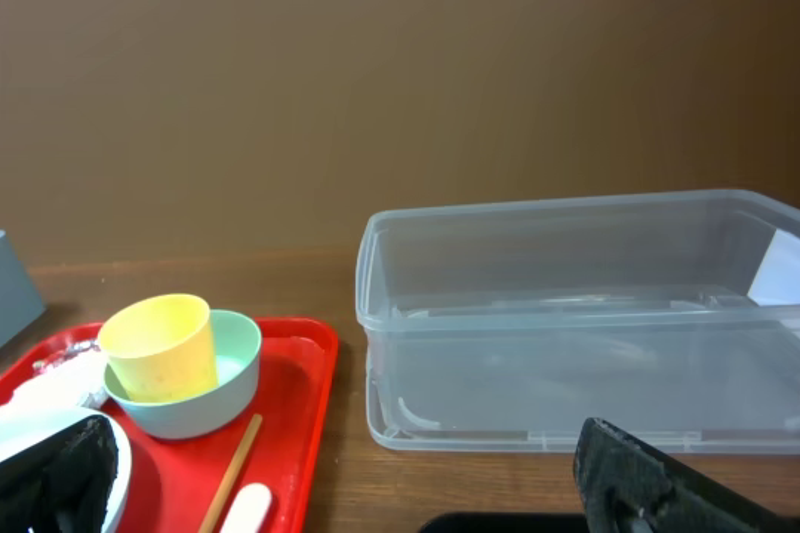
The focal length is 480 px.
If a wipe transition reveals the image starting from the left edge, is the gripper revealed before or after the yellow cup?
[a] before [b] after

[b]

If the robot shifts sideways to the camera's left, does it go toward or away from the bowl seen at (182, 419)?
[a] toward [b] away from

[a]

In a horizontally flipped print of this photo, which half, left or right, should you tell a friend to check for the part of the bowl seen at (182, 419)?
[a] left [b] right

[b]

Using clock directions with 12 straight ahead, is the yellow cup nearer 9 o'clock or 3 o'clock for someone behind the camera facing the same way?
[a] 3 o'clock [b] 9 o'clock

[b]

